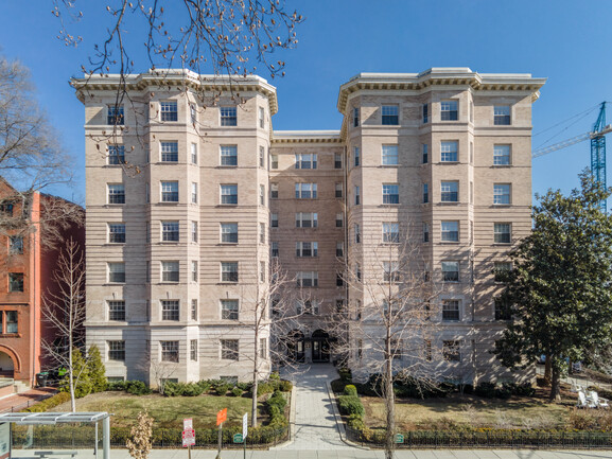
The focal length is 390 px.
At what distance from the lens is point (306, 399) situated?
81.1 feet

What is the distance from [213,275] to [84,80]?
15.6 m

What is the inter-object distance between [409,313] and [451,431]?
5.97m

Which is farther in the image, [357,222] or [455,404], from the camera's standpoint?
[357,222]

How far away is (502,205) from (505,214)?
74 cm

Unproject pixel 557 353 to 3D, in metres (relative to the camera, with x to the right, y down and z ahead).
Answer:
(14.67, 7.24, 22.70)

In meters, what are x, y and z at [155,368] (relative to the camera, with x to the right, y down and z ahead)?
(-10.08, 9.30, 26.38)

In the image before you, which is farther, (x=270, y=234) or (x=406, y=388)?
(x=270, y=234)

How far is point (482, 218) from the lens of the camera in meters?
28.3

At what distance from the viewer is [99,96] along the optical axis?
93.5 ft

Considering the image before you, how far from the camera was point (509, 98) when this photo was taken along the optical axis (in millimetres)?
28600

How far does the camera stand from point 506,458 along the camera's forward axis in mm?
16926

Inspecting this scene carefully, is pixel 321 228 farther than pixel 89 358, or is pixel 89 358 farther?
pixel 321 228

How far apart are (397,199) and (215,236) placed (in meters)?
13.4

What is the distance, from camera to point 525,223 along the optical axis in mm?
28166

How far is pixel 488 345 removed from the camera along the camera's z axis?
27.0 metres

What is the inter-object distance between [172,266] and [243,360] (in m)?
8.24

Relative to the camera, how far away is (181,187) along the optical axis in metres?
27.7

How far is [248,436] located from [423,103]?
24.2m

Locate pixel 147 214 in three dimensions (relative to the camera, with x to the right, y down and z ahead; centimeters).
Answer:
(-1120, -105, 2794)

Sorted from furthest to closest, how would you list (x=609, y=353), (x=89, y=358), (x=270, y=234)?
(x=270, y=234), (x=89, y=358), (x=609, y=353)

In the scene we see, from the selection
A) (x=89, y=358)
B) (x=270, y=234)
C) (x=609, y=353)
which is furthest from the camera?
(x=270, y=234)

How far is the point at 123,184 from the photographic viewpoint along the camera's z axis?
28.4 meters
